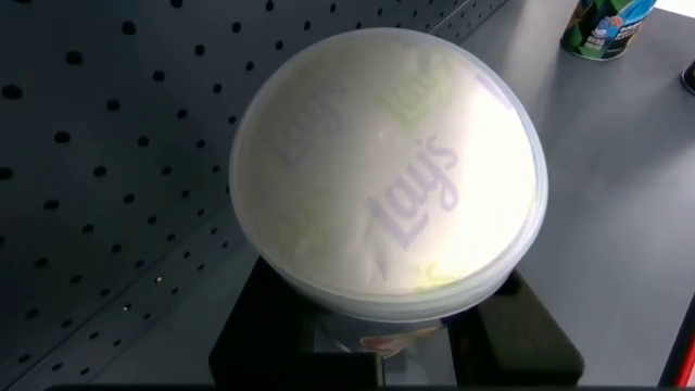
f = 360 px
estimated depth of the surface at (611, 156) (inches): 12
measured depth of the surface at (27, 366) (inches): 8
depth separation the surface at (58, 318) to the surface at (576, 106) (inches): 6
depth separation the surface at (609, 357) to the surface at (522, 36) (inches): 8
the surface at (593, 103) observed depth (inches): 14
the surface at (609, 357) distance from the surface at (58, 318) (inches): 14
